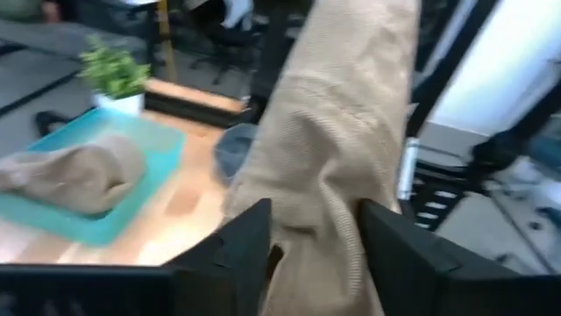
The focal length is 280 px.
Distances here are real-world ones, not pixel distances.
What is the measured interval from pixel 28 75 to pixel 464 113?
4388 mm

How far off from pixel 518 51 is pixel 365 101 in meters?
3.909

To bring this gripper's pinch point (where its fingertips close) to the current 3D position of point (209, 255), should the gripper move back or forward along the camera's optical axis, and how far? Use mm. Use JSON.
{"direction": "back", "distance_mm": 48}

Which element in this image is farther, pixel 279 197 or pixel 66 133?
pixel 66 133

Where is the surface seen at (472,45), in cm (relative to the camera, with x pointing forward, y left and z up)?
(57.8, -38.9, 23.9)

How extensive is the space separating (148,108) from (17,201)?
41.3cm

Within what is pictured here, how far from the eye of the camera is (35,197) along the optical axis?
0.378 metres

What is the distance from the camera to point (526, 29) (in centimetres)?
283.6

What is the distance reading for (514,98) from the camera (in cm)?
325.3

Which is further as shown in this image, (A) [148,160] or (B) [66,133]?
(A) [148,160]

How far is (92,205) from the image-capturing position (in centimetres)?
39.3

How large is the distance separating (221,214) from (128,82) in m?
0.362

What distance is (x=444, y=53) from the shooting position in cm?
60.8

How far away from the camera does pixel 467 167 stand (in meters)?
0.822

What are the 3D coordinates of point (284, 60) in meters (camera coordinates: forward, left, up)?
(0.600, -0.003, 0.215)

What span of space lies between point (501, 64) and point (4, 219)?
3.977 m

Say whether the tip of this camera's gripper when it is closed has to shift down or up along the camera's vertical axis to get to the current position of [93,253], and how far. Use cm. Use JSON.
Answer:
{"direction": "down", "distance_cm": 11.3}

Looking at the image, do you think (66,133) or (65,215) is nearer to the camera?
(65,215)

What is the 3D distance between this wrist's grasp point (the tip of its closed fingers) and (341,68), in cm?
6.3

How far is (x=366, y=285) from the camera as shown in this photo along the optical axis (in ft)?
0.322

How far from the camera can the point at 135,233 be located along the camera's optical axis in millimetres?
447

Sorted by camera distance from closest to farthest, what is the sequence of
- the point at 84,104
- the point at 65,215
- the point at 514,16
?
the point at 65,215 → the point at 84,104 → the point at 514,16

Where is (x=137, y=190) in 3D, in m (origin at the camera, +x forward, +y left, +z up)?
(0.448, 0.231, -0.045)

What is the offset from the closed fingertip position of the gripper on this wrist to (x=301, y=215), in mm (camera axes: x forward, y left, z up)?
(2, 3, -2)

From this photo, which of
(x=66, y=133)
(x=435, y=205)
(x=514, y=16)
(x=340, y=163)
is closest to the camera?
(x=340, y=163)

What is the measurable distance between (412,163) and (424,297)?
2.397 ft

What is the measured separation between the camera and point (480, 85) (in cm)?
316.9
